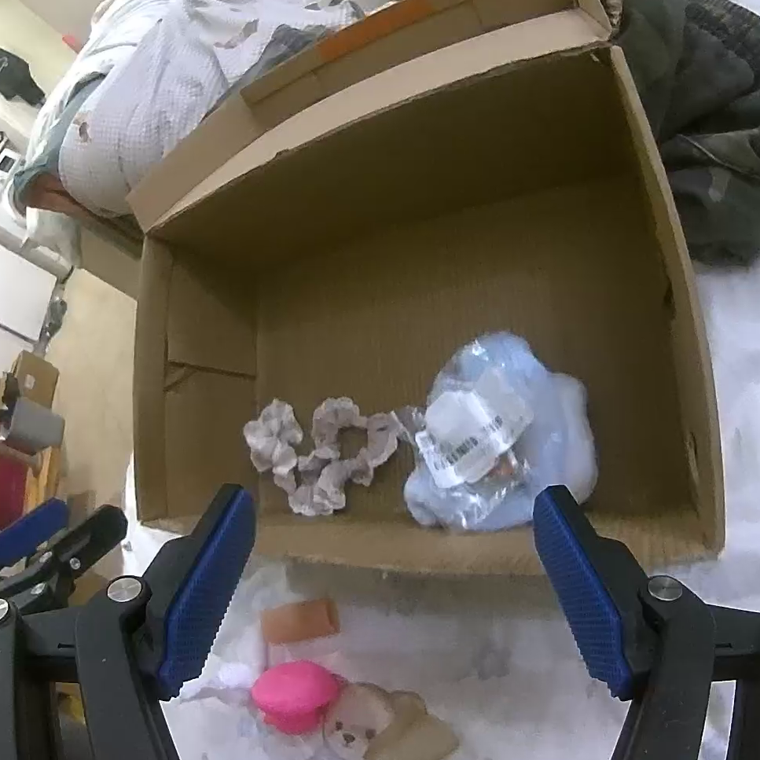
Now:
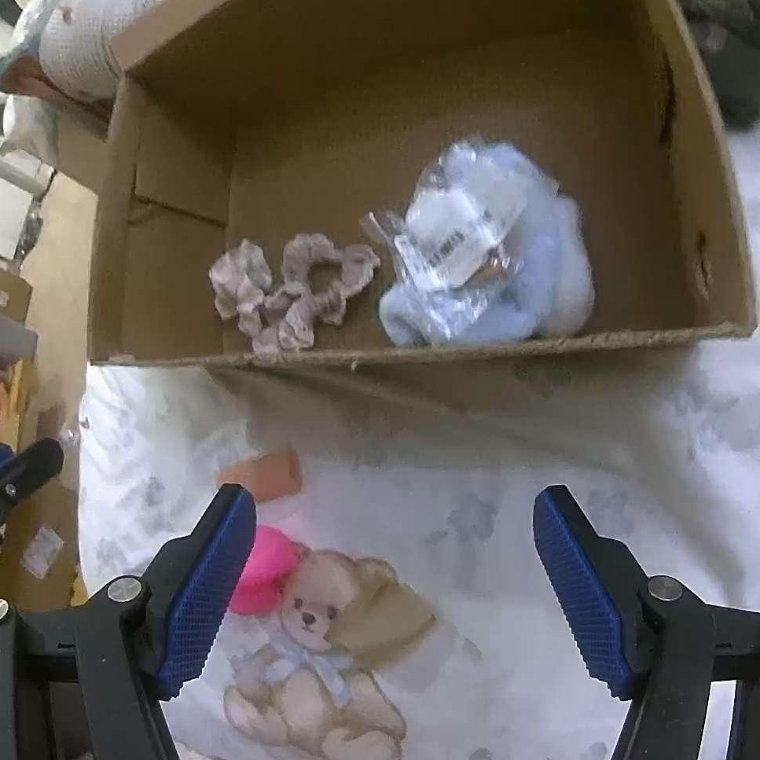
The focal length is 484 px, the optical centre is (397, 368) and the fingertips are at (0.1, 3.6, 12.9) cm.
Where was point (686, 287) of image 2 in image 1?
[684, 456]
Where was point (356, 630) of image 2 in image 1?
[391, 750]
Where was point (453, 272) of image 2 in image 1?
[468, 470]
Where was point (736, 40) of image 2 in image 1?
[738, 182]
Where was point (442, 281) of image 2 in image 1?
[459, 478]
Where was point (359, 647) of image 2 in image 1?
out of view
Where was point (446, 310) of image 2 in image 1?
[463, 503]
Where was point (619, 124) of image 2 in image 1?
[624, 293]
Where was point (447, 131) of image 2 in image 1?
[461, 302]
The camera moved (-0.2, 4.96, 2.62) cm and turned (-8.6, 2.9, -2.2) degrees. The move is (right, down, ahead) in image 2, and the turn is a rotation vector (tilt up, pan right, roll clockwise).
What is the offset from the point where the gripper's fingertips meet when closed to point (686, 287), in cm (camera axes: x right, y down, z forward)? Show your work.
Match in image 1: (684, 456)
Lens distortion: too large to triangulate
Estimated depth ≈ 17.9 cm
Right of the camera ≈ 12.4 cm
Down from the camera ≈ -3.5 cm
From the fingertips = (right, down, depth) − fingertips = (12.4, -3.5, 17.9) − (0.1, 3.6, 12.9) = (12.3, -7.1, 5.0) cm
If I closed now, would that point be between the fingertips? no
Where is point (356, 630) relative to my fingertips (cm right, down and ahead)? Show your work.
Match in image 1: (391, 750)
Lens distortion: too large to triangulate
Estimated depth ≈ 19.6 cm
Right of the camera ≈ -1.9 cm
Down from the camera ≈ 11.9 cm
From the fingertips = (right, down, depth) − fingertips = (-1.9, 11.9, 19.6) − (0.1, 3.6, 12.9) = (-2.0, 8.3, 6.7) cm
If I closed now, would that point be between the fingertips? no
